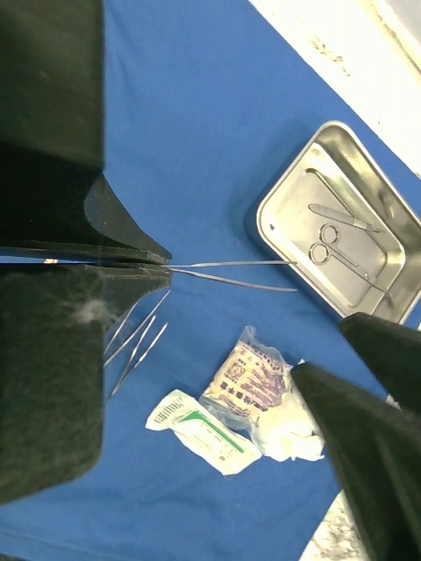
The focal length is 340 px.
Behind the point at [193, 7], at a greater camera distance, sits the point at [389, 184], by 53 mm.
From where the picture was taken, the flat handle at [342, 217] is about 423 mm away.
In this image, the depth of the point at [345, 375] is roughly 444 mm.
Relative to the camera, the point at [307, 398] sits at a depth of 141 mm.
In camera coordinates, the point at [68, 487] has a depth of 341 mm.
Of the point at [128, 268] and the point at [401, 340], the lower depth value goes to the point at [128, 268].
